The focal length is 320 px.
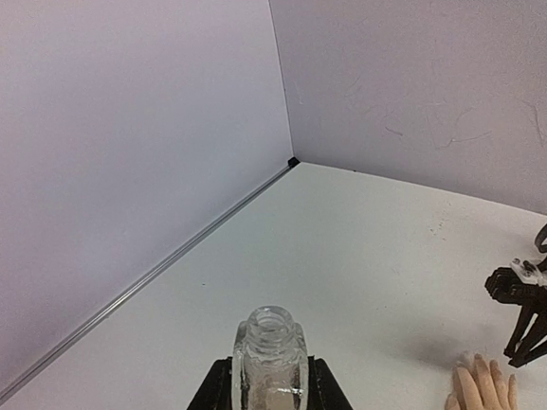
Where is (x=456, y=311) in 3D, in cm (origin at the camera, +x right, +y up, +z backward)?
(26.7, -15.5, -40.2)

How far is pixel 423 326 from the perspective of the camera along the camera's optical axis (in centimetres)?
39.8

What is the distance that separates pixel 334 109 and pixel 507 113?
42.0 centimetres

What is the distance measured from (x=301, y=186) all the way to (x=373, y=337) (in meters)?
0.451

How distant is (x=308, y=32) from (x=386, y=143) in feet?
1.085

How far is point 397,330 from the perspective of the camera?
1.317 ft

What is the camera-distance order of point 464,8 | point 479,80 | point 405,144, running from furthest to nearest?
point 405,144 → point 479,80 → point 464,8

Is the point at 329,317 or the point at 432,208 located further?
the point at 432,208

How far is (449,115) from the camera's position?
0.605 m

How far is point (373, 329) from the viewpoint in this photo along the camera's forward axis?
41.4 centimetres

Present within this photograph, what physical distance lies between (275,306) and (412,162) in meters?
0.481

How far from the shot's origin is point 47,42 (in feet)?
1.208

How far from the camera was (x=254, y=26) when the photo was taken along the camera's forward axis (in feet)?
2.302

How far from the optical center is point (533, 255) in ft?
1.461

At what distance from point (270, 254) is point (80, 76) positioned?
457 mm

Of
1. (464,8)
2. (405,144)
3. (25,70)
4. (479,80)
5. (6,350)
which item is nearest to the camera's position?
(25,70)

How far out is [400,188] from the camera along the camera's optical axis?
702 millimetres

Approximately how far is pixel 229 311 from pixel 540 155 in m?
0.680

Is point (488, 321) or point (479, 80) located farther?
point (479, 80)

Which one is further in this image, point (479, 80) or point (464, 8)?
point (479, 80)

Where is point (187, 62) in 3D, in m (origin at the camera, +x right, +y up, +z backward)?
(-0.171, 0.283, -0.586)

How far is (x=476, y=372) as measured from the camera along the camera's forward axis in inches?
11.82

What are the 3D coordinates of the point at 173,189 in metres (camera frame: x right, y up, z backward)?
(-0.204, 0.031, -0.633)
